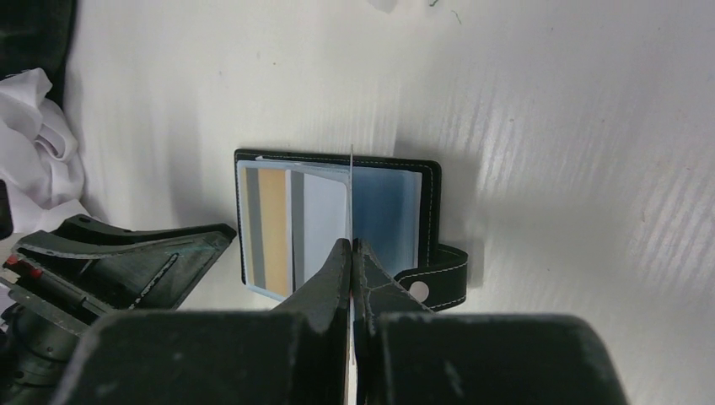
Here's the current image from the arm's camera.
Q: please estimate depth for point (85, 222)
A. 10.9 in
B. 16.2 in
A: A
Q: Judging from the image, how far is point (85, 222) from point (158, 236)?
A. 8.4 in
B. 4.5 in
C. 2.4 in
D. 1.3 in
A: C
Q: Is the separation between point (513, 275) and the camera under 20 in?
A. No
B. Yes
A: B
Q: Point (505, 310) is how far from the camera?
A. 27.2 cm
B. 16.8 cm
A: B
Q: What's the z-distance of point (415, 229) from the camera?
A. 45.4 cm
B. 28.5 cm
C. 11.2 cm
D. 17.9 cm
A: D
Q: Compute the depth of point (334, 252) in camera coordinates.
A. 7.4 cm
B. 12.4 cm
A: B
